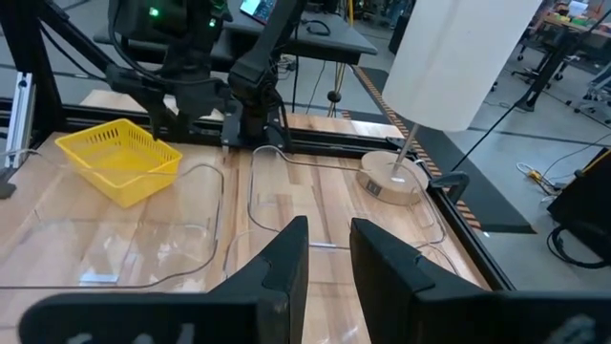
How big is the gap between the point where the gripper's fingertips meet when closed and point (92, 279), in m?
0.38

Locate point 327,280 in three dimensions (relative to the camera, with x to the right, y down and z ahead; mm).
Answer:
(35, 147, 426)

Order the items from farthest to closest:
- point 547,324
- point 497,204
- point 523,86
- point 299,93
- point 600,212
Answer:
point 523,86
point 299,93
point 497,204
point 600,212
point 547,324

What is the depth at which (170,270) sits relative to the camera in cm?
39.0

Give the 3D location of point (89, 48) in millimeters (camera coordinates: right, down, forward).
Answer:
(-339, -199, 485)

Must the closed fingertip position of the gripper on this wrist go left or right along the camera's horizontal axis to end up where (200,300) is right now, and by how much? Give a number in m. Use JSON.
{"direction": "left", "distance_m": 0.022}

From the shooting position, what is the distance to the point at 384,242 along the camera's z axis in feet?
0.27

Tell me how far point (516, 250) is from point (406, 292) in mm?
2148

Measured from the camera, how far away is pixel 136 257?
1.295 ft

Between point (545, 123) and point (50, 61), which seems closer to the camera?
point (50, 61)

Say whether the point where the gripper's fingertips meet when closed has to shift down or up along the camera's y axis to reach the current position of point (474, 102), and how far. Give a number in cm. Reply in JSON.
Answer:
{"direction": "up", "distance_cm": 12.8}

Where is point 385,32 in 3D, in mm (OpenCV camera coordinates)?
(1386, -2383, 5162)

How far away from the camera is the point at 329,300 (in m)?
0.40

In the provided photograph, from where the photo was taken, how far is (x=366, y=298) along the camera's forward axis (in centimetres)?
8.9

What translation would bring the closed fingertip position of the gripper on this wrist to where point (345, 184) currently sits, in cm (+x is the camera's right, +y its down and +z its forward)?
(7.3, 0.3, 49.8)

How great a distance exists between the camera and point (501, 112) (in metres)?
3.59

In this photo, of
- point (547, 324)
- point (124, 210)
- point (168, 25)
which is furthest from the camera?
point (124, 210)

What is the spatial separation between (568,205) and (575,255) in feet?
1.03

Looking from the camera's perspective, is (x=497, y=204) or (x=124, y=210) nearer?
(x=124, y=210)

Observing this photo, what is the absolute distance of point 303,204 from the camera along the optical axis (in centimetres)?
53.7

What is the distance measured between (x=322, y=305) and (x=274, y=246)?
13.85 inches

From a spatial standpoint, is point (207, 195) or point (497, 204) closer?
point (207, 195)

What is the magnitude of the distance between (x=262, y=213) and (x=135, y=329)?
0.47m

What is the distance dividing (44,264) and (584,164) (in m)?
3.93

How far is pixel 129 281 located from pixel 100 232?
0.09 m

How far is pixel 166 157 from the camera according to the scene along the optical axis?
504 mm

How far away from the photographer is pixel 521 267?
1680mm
